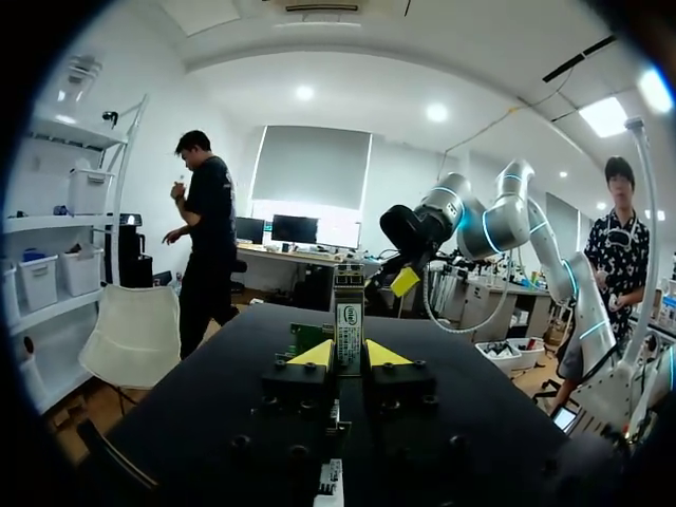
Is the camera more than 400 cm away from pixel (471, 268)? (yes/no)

no

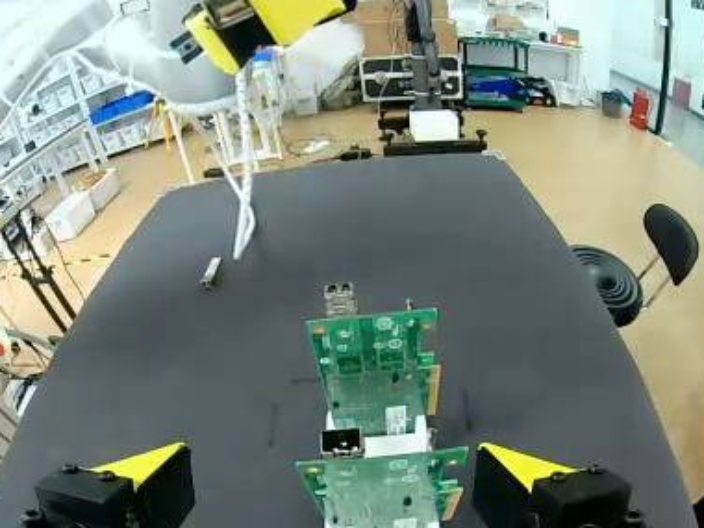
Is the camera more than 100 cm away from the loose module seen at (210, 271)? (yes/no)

no

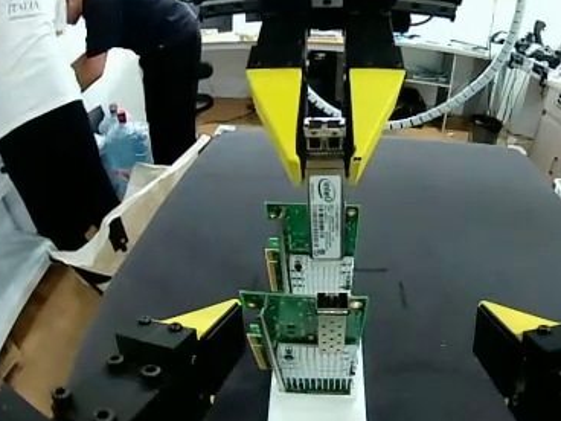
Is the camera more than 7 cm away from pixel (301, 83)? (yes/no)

yes

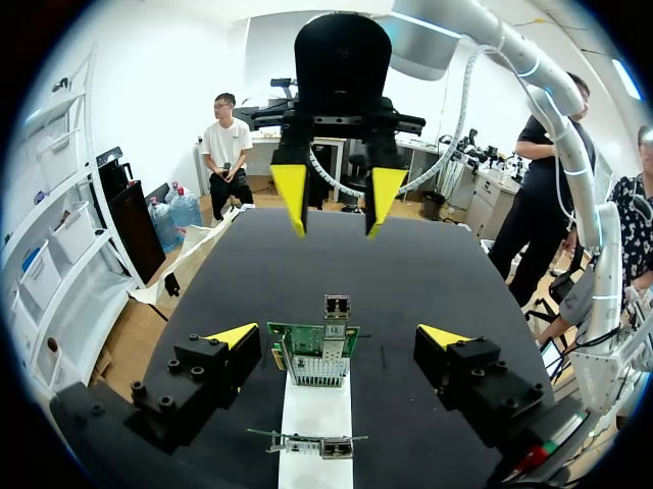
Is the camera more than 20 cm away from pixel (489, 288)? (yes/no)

yes

